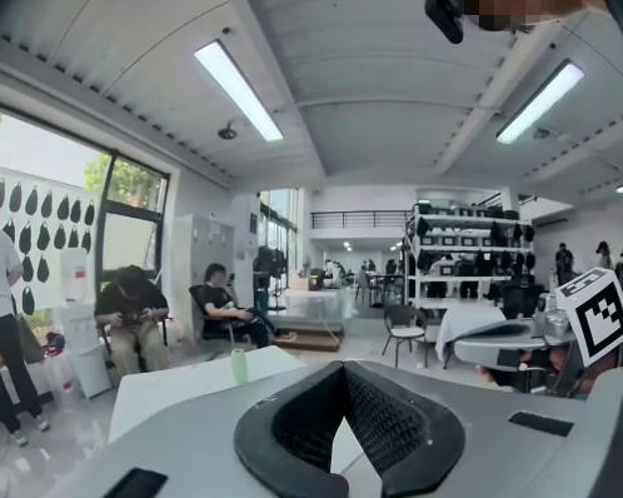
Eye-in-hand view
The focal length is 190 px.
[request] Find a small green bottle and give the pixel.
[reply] (239, 367)
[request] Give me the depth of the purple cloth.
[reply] No purple cloth visible
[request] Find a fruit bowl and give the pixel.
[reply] Not in this picture
